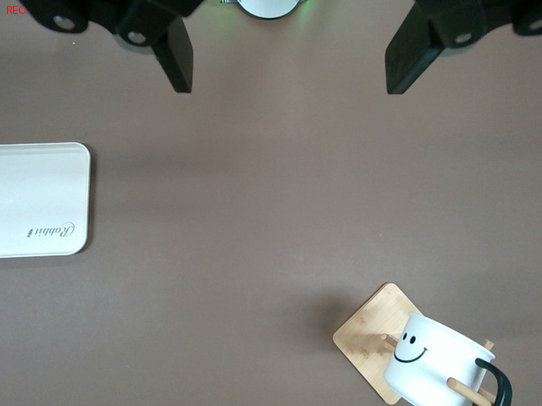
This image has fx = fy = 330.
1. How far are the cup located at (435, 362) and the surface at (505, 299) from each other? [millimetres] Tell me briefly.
Estimated: 417 mm.
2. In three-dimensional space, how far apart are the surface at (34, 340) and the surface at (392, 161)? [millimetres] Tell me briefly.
Around 766 mm.
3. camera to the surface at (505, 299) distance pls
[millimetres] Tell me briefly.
The camera is 641 mm from the surface at (505, 299).
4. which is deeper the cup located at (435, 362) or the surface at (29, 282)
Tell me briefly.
The surface at (29, 282) is more distant.
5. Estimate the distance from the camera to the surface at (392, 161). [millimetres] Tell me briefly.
Approximately 677 mm.
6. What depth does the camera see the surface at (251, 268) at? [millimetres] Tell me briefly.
It's 630 mm away.
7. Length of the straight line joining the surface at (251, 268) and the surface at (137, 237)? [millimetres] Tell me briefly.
About 228 mm, straight-line.
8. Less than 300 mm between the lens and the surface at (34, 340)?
No
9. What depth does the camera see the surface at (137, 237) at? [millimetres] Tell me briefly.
That's 631 mm.
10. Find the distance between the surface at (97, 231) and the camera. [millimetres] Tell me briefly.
Its depth is about 629 mm.
